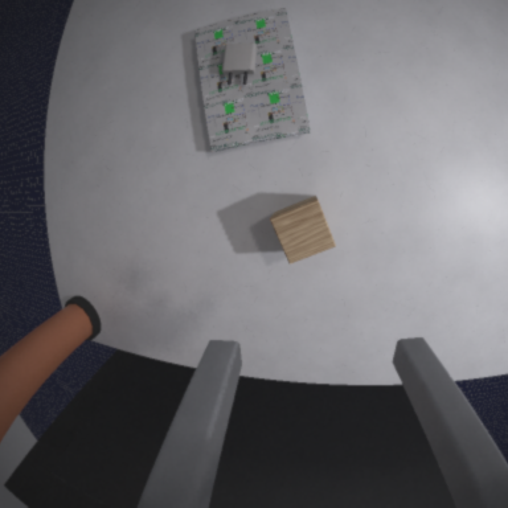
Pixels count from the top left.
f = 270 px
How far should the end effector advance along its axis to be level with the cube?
20.6cm from the fingertips.
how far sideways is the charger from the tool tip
Approximately 7.2cm to the left.
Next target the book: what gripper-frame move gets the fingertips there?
About 4.5cm to the left, 17.1cm up and 24.4cm forward.
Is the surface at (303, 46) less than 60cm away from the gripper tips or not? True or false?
True
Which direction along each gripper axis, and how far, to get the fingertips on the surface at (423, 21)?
17.4cm to the right, 30.5cm up and 25.3cm forward to reach the surface at (423, 21).
